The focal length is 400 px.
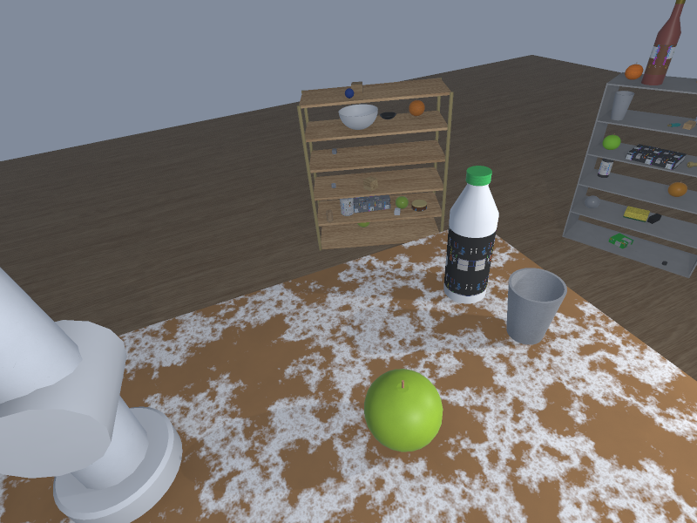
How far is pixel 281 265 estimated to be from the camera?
222.3 centimetres

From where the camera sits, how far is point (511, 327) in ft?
1.69

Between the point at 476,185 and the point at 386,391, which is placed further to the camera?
the point at 476,185

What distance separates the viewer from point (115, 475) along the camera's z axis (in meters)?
0.38

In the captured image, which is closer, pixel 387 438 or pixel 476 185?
pixel 387 438

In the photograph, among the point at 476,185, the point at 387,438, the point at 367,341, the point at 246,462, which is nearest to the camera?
the point at 387,438

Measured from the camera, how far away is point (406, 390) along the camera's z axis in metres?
0.39

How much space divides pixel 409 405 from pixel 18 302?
0.33m

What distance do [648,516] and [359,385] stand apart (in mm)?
297

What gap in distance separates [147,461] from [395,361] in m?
0.29

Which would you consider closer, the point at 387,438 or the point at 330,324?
the point at 387,438

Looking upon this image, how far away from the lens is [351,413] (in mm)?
461

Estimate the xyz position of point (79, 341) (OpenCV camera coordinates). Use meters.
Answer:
(-0.232, 0.069, 0.345)

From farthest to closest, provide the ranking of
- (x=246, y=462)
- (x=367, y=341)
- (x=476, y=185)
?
(x=367, y=341) > (x=476, y=185) > (x=246, y=462)

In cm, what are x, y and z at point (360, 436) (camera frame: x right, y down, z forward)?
(1.3, 19.1, 43.8)

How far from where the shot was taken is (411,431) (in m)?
0.38

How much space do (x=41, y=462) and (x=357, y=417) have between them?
290 mm

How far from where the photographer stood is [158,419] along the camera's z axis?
0.43 meters

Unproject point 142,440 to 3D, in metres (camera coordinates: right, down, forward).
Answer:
(-0.207, 0.180, 0.402)

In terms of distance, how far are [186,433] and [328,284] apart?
29.0 cm

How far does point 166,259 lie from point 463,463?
90.59 inches

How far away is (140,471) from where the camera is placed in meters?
0.39

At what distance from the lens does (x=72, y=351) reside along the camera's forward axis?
32.5cm
